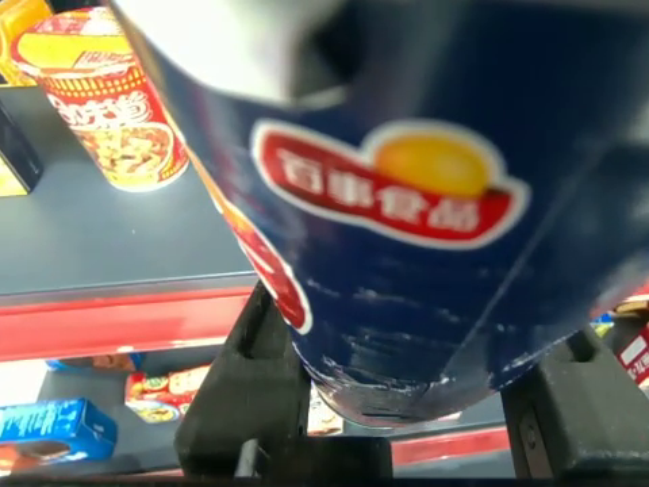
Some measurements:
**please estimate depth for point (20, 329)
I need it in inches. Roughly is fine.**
I'd say 12 in.

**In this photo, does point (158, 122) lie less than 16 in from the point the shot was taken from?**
Yep.

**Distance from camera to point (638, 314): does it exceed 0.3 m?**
Yep.

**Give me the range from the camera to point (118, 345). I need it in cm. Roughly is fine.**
32 cm or so.

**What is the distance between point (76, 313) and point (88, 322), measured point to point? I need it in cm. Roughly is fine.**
roughly 1 cm

